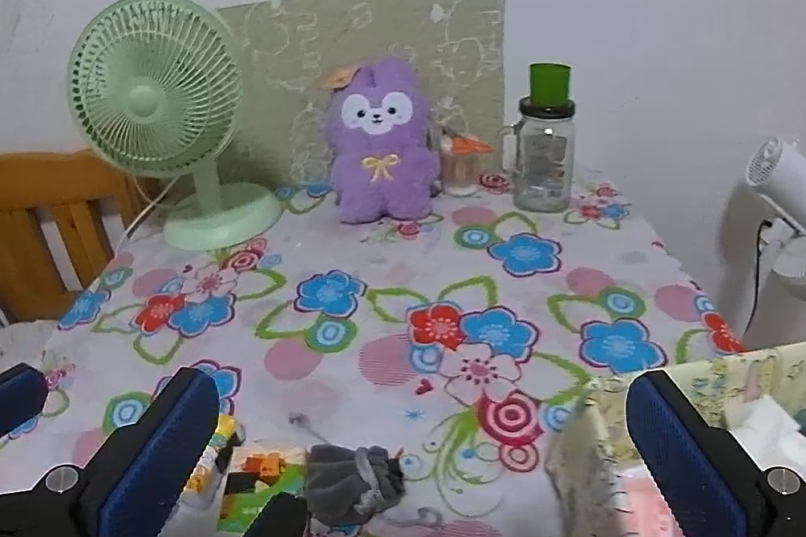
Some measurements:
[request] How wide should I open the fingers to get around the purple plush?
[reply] 12.6 centimeters
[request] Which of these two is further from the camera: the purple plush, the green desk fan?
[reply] the purple plush
